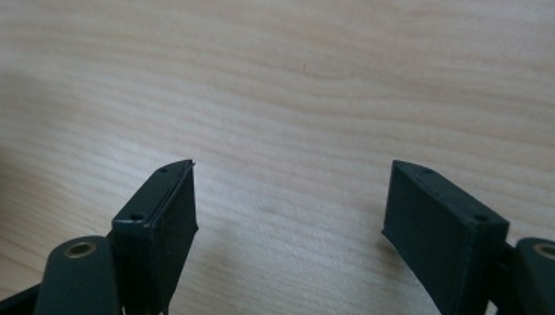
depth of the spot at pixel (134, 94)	6.6 in
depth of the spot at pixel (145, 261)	2.7 in
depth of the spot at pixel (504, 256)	2.8 in
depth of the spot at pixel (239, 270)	5.6 in
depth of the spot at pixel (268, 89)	6.5 in
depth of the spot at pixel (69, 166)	6.3 in
